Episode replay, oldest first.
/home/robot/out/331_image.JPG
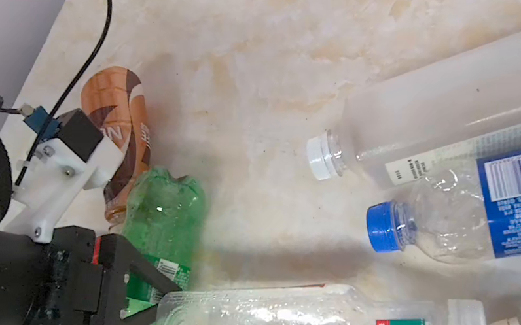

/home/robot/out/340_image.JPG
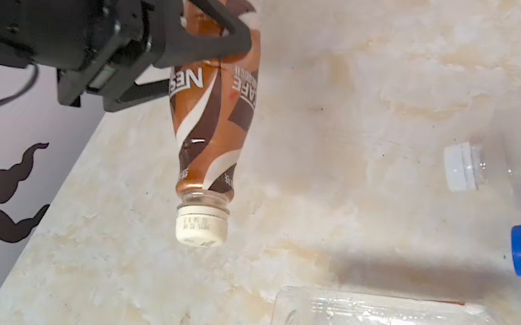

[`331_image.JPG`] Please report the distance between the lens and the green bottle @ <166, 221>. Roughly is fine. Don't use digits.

Thirty-five centimetres.

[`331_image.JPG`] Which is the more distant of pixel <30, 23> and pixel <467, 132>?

Pixel <30, 23>.

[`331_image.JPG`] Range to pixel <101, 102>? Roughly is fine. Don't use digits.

Forty-one centimetres.

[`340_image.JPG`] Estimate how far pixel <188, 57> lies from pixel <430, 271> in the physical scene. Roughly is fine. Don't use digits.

Twenty-one centimetres.

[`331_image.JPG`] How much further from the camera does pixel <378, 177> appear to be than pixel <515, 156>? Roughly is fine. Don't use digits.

Six centimetres.

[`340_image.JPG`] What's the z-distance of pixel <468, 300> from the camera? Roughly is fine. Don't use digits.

Twenty-eight centimetres.

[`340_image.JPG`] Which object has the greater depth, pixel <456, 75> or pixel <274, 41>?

Pixel <274, 41>.

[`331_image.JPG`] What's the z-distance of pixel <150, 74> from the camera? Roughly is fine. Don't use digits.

Fifty centimetres.

